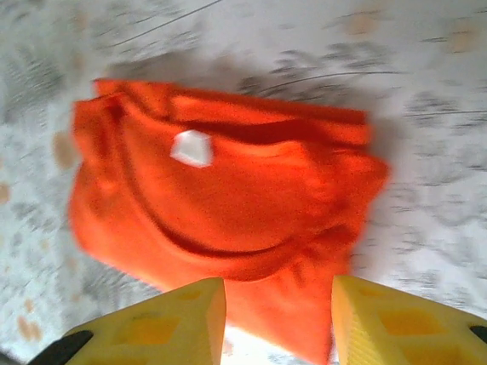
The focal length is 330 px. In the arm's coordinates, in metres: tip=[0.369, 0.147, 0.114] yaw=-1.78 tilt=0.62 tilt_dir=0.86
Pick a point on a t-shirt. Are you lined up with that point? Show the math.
T-shirt: pixel (230, 209)
Spot straight below the gripper: (362, 219)
Error right in the picture ≈ -0.072 m
Error up in the picture ≈ -0.003 m
Picture right, in the arm's axes = (cos(yaw), sin(yaw)) = (cos(-1.78), sin(-1.78)) = (-0.208, -0.978)
Picture up, in the arm's axes = (-sin(yaw), cos(yaw)) = (0.978, -0.208)
Move = error right × picture right + error up × picture up = -0.072 × (-0.208, -0.978) + (-0.003) × (0.978, -0.208) = (0.012, 0.071) m
New position = tip + move = (0.369, 0.147) + (0.012, 0.071) = (0.381, 0.218) m
Distance to move = √(0.012² + 0.071²) = 0.072 m
Lined up (within 0.02 m)? 0.072 ≥ 0.02, so no
